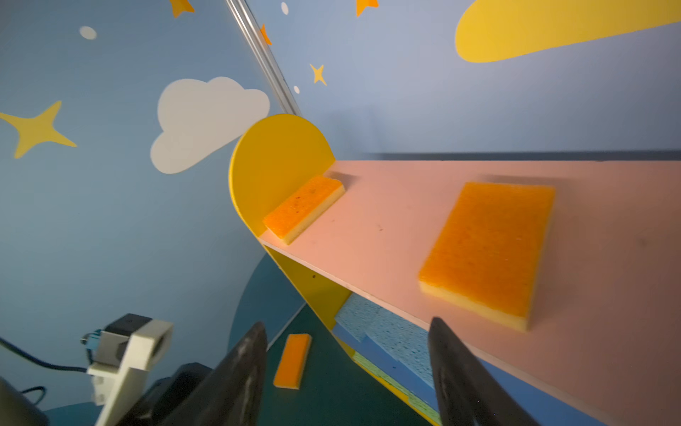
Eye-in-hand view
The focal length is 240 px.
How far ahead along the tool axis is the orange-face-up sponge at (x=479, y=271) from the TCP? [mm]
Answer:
69 millimetres.
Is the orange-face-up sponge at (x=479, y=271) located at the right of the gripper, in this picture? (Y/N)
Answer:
Y
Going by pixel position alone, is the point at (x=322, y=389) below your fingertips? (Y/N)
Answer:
Y.
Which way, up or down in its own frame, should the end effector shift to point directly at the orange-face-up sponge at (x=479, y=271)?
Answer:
Down.
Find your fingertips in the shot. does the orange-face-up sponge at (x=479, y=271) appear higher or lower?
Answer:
Higher.
